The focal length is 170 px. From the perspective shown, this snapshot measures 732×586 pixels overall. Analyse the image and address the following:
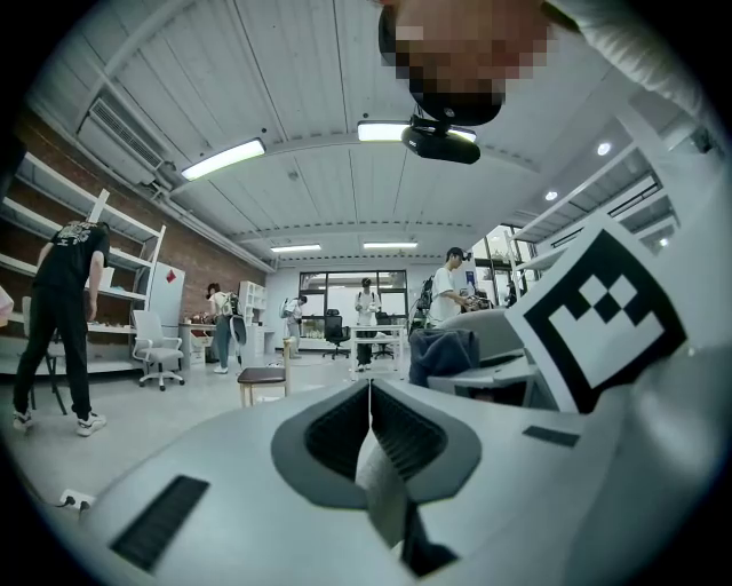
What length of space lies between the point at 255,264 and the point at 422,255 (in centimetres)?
507.6

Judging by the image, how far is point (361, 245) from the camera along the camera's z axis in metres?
4.588

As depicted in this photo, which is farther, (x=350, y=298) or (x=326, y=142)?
(x=350, y=298)

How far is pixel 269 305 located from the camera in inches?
194.95

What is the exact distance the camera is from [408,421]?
0.071m

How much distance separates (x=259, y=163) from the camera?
1.811m

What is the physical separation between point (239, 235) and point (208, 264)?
3.388ft

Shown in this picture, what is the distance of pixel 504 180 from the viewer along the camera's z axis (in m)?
2.014

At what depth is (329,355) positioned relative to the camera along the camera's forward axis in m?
4.466

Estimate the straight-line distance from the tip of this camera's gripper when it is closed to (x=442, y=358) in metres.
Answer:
0.076

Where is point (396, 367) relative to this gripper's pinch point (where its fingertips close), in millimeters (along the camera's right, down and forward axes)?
(565, 1332, 2919)

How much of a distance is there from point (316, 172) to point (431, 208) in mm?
2172

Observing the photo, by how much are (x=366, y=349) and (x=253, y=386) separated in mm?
2472

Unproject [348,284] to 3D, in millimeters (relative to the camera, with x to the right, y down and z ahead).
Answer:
(-523, -277, 5220)

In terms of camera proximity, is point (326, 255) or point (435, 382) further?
point (326, 255)

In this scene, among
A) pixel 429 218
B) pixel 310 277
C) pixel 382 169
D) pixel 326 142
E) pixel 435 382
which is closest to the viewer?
pixel 435 382

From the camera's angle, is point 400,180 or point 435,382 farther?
point 400,180

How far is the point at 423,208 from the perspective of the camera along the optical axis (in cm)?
302.4

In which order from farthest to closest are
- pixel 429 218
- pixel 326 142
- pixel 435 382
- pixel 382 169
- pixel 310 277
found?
pixel 310 277 → pixel 429 218 → pixel 382 169 → pixel 326 142 → pixel 435 382

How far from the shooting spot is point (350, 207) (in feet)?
9.913

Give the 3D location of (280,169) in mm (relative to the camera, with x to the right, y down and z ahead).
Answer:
(-1211, -1773, 2014)

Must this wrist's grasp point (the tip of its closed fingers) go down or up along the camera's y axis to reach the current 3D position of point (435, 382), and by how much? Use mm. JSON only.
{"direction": "down", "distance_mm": 29}

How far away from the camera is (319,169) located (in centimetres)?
211.0

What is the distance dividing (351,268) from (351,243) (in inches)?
39.11

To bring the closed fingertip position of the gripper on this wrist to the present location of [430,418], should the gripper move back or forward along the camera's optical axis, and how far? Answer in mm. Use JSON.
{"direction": "back", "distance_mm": 45}

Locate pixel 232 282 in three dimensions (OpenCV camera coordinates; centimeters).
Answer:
(-337.2, -29.0, 375.5)

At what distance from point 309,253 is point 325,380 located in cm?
368.9
